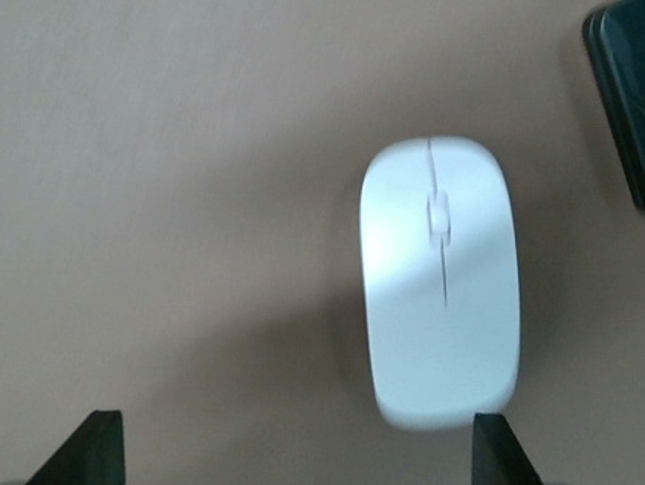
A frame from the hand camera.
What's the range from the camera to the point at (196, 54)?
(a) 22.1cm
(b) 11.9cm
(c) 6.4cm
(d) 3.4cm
(a) 22.1cm
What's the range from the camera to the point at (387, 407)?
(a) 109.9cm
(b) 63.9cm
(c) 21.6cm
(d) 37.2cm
(c) 21.6cm
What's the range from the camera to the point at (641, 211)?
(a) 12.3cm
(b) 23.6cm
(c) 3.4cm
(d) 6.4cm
(b) 23.6cm
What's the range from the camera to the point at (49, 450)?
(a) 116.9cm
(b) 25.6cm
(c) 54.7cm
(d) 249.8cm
(b) 25.6cm
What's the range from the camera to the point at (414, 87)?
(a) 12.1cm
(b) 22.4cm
(b) 22.4cm
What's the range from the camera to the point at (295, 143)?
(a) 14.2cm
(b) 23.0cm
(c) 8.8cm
(b) 23.0cm
